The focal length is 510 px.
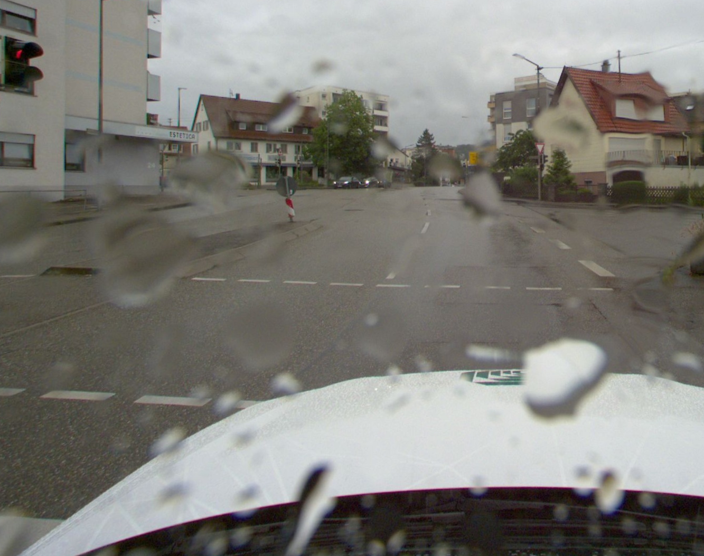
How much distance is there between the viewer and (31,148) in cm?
2772

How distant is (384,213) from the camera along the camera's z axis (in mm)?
20545

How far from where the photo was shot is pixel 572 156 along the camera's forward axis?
3202 cm

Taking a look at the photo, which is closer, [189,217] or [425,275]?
[425,275]

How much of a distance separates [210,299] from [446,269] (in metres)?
3.45

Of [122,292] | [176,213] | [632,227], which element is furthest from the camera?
[176,213]

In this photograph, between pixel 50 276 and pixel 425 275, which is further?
pixel 50 276

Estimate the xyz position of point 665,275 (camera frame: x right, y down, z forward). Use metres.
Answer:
(4.33, 0.07, 6.46)

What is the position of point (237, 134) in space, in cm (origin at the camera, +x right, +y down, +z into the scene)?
(-1523, -1991, 7581)

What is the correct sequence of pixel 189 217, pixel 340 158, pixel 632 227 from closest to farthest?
pixel 632 227, pixel 189 217, pixel 340 158

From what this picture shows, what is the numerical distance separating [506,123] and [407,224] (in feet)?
164

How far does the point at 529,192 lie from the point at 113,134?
23.7 meters

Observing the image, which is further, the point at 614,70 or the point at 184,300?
the point at 614,70

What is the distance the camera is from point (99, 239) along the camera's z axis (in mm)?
14292

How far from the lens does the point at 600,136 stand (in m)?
28.9

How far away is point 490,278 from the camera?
24.9 feet

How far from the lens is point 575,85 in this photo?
30145 millimetres

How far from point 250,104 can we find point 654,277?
264ft

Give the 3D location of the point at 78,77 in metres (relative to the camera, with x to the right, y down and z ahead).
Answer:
(-14.11, -10.78, 30.89)

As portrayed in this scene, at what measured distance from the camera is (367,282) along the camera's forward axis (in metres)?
7.79

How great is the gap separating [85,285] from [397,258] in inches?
179

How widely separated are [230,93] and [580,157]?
61.3 m

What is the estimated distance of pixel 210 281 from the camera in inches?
331
